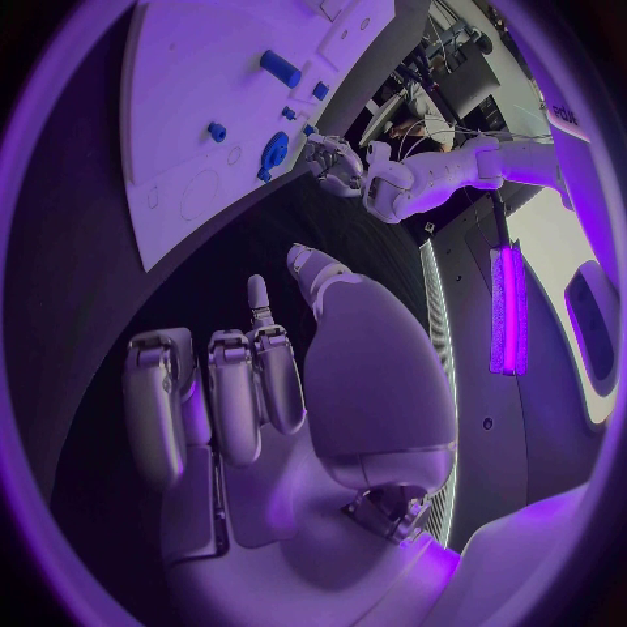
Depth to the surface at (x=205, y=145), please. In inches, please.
Roughly 5.2 in from the viewpoint.
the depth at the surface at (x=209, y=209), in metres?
The depth is 0.226 m.
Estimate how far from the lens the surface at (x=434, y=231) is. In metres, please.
The surface at (x=434, y=231) sits about 2.597 m away.
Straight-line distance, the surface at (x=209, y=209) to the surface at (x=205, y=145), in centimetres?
About 10.3 cm, straight-line.
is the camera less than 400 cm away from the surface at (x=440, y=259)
yes
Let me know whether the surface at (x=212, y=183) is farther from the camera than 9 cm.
yes
